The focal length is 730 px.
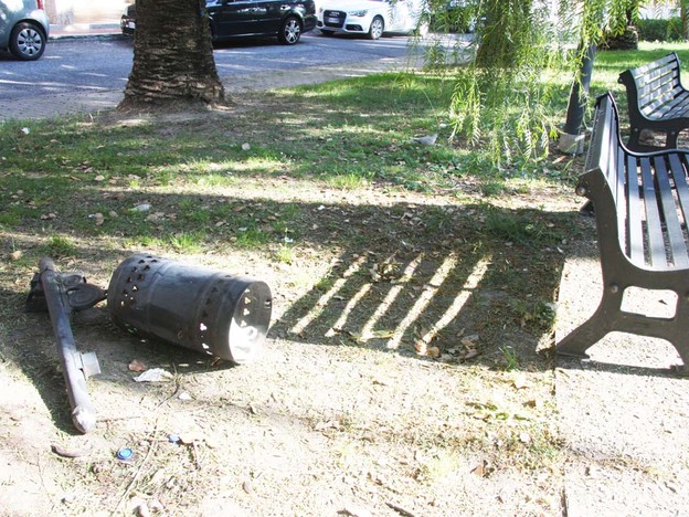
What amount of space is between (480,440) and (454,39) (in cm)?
211

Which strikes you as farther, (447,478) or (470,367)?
(470,367)

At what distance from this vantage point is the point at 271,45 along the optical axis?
18537 millimetres

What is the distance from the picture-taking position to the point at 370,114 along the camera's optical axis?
9.23 m

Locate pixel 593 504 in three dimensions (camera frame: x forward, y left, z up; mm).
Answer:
(2759, -930, -918)

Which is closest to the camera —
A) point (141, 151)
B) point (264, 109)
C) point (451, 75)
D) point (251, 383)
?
point (251, 383)

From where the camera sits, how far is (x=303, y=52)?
17300 millimetres

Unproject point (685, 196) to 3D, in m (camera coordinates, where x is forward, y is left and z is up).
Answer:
(4.48, -2.06, 0.38)

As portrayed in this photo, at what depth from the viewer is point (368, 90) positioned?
10936mm

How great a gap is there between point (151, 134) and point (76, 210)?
96.1 inches

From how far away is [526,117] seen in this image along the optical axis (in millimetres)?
4070

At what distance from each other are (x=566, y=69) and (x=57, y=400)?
3.16 metres

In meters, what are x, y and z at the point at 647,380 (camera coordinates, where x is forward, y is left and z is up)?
(3.59, -1.47, -0.59)

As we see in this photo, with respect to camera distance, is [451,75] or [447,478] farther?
[451,75]

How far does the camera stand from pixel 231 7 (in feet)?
57.3

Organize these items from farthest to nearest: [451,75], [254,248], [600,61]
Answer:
[600,61], [254,248], [451,75]

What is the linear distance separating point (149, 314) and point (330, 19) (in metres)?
19.4

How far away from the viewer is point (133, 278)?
3.65m

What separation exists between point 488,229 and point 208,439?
2.99 m

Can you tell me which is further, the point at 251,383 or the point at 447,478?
the point at 251,383

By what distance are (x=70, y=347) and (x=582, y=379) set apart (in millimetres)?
2438

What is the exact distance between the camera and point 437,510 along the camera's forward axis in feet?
8.93

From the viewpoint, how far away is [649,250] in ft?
12.5
